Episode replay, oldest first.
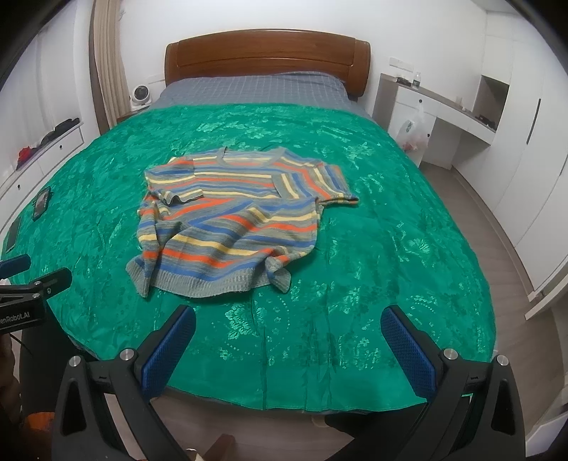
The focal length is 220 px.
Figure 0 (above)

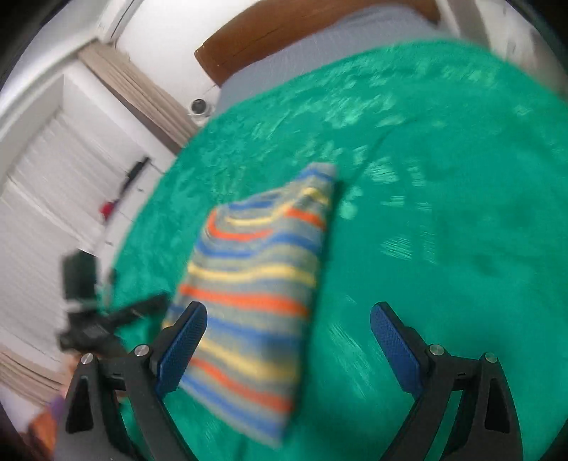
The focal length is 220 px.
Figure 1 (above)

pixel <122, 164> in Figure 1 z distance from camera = 197.4 centimeters
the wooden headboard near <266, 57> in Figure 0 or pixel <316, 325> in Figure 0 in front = pixel <316, 325> in Figure 0
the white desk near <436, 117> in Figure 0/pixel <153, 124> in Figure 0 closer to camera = pixel <153, 124> in Figure 0
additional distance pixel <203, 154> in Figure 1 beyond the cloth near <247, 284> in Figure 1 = 46.9 centimeters
